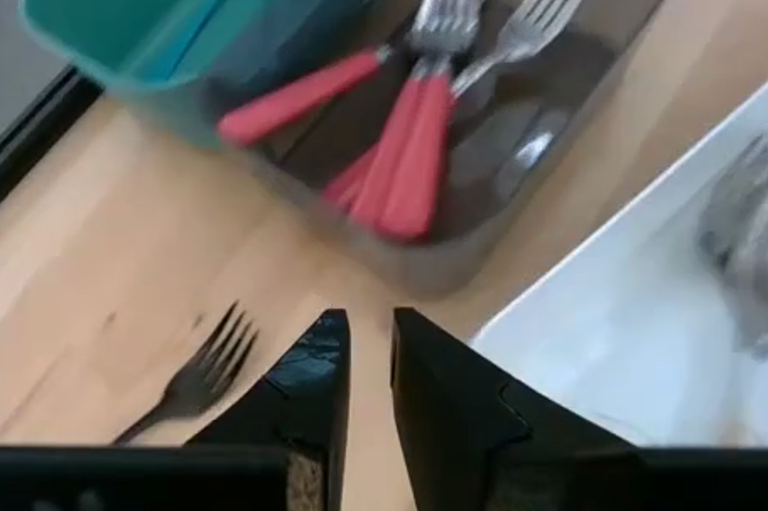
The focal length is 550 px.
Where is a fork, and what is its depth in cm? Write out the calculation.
Location: (201, 381)
Edge pixels: (176, 373), (212, 404)
Span in the image = sqrt((212 - 176)^2 + (404 - 373)^2) = 48 px
Actual span: about 2.5 cm
Distance = focal length * actual span / span in the image = 550 * 2.5 / 48 = 28.6 cm
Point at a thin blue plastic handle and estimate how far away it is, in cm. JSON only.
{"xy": [179, 46], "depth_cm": 36.6}
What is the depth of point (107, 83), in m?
0.263
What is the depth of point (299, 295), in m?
0.281
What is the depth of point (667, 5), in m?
0.299
